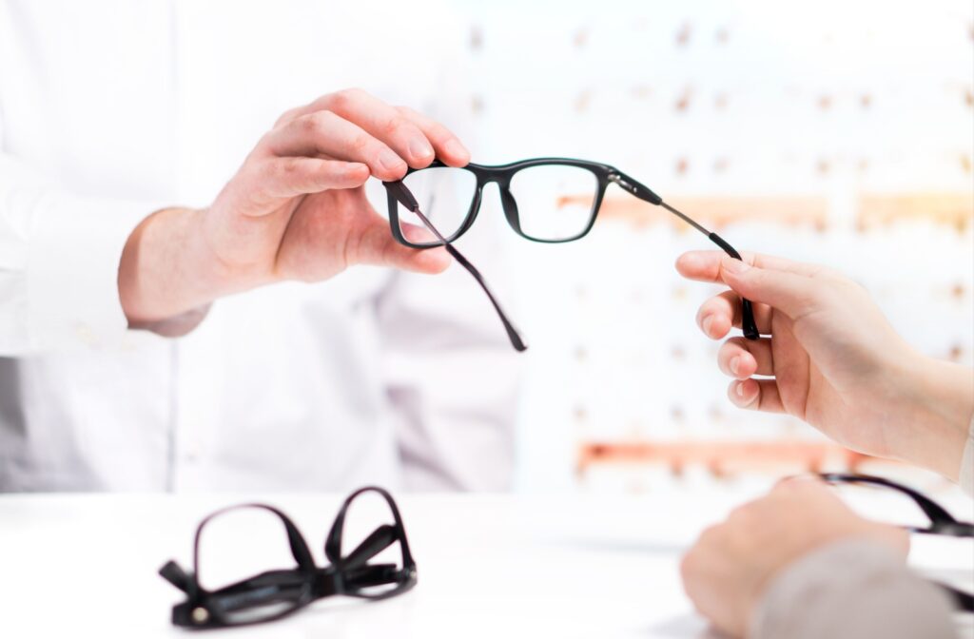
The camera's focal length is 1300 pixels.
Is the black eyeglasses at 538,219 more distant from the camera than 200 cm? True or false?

False

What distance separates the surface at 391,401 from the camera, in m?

1.114 m

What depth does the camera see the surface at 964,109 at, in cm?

114.4 cm

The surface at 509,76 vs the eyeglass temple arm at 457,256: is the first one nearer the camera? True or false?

False

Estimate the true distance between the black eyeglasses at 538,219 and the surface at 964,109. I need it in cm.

49.3 cm

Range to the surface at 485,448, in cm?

112.3 cm

